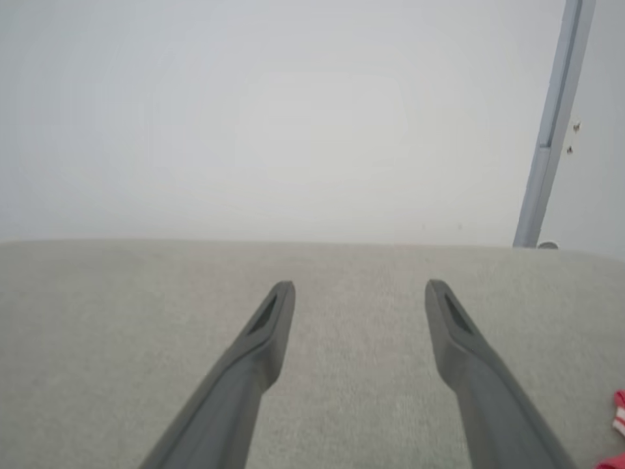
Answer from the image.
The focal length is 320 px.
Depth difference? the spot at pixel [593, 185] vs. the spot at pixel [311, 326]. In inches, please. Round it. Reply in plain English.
How much farther the spot at pixel [593, 185] is than the spot at pixel [311, 326] from the camera: 8 inches.
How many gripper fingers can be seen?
Two
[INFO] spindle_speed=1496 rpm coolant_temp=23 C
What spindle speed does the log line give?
1496 rpm
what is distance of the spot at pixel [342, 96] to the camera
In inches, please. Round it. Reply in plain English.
Looking through the camera, the spot at pixel [342, 96] is about 20 inches away.
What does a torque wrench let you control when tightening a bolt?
How much turning force is applied
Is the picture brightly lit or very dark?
Fairly bright, with soft, even light
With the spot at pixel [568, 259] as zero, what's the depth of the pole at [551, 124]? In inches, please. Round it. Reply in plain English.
Relative to the camera, the pole at [551, 124] is deeper than the spot at pixel [568, 259] by 5 inches.
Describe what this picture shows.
Two dark gripper fingers reach out over a plain grey-beige surface in front of a white wall, with a grey upright strip and a bit of something red and white on the right.
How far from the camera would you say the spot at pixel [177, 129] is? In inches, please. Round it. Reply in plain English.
The spot at pixel [177, 129] lies at roughly 23 inches from the camera.
